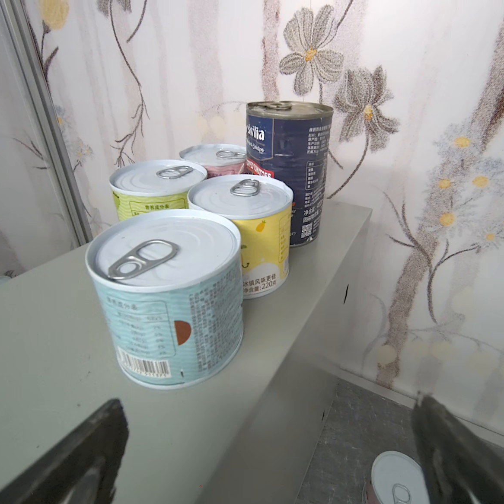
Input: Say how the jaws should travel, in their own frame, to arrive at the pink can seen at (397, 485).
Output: right: 16.6 centimetres, down: 33.3 centimetres and forward: 14.2 centimetres
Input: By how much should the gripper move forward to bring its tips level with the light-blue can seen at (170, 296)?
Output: 4.1 centimetres
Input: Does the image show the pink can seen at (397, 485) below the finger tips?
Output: yes
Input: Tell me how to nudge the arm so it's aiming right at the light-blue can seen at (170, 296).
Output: left: 4.0 centimetres and up: 1.5 centimetres
